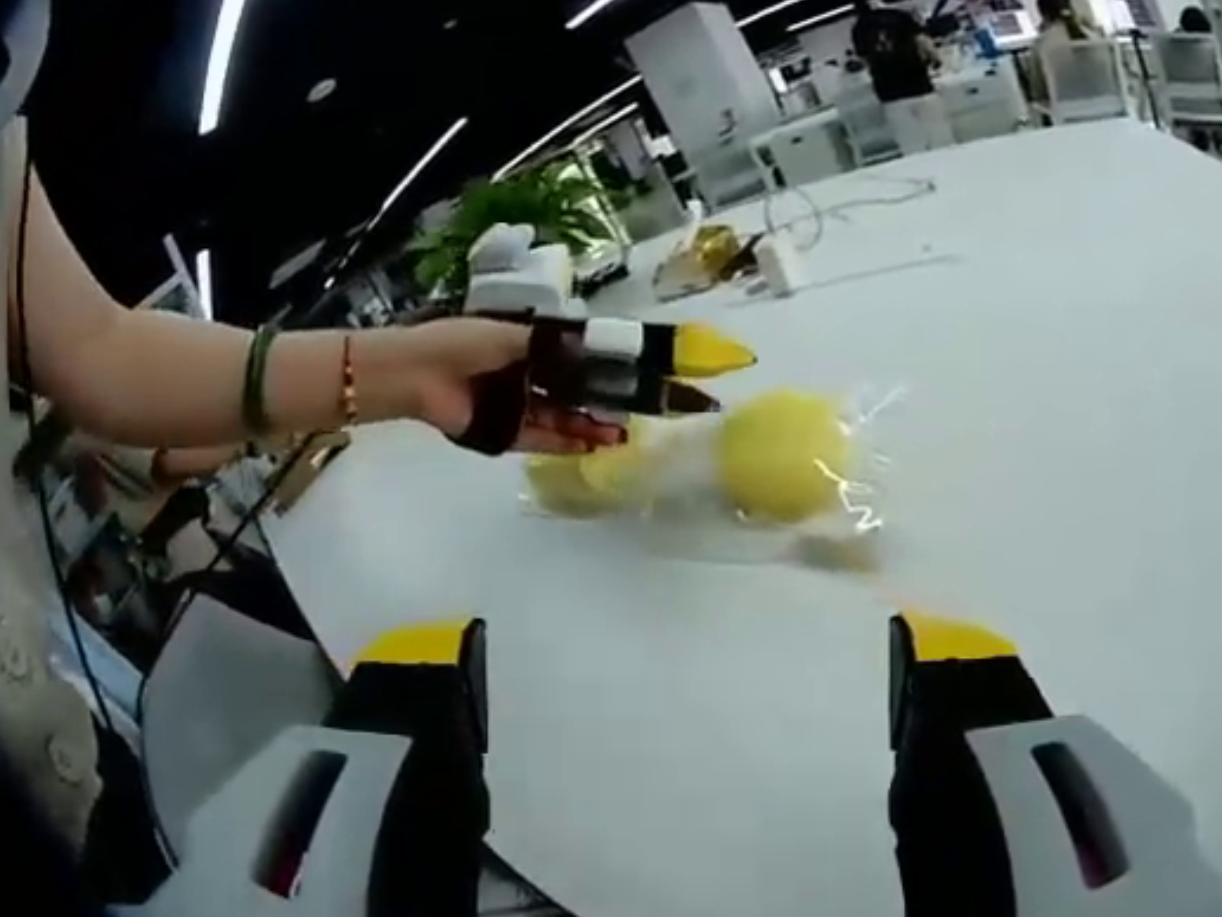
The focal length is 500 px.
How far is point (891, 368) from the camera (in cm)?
34.5
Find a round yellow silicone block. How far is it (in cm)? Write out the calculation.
Location: (785, 446)
Opposite edges: (716, 457), (849, 457)
Size in the image = 849 − 716 = 133 px
Real size ≈ 7.8 cm
Distance from the camera = focal length × real size / size in the image = 500 × 7.8 / 133 = 29.3 cm
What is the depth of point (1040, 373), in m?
0.26
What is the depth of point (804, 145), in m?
2.81
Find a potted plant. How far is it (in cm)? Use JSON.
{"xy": [552, 200], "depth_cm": 80.7}
